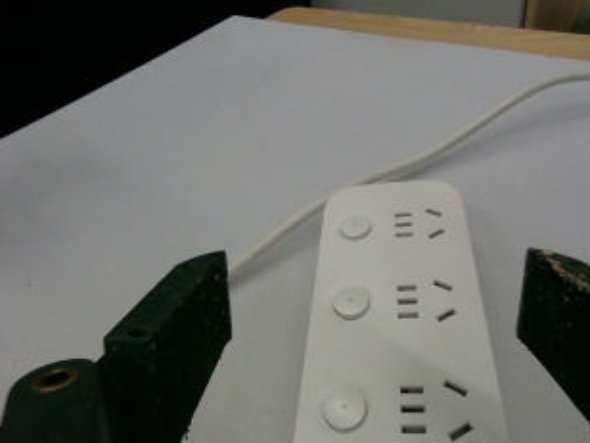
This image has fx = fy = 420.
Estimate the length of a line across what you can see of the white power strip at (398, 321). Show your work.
Actual size ≈ 6.5 cm
Edge pixels: (311, 321), (483, 321)
Apparent size = 483 - 311 = 172 px
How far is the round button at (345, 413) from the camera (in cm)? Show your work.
Actual size ≈ 1.4 cm
Edge pixels: (345, 388), (345, 432)
Apparent size = 432 - 388 = 44 px
Depth = focal length * actual size / apparent size = 420 * 1.4 / 44 = 13.4 cm
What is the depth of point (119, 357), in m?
0.064
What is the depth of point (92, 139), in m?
0.368
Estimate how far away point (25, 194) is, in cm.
32.3
